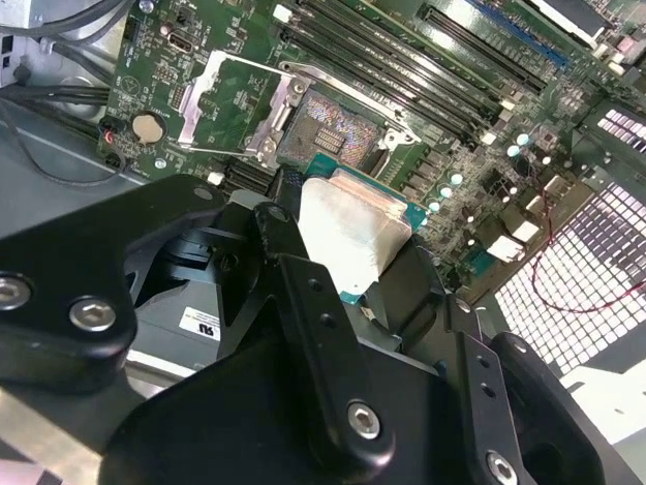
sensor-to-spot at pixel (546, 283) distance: 0.273 m
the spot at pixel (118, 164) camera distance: 0.292 m
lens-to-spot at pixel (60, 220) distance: 0.073 m
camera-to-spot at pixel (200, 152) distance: 0.291 m
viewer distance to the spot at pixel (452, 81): 0.258 m
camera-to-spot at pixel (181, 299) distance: 0.241 m
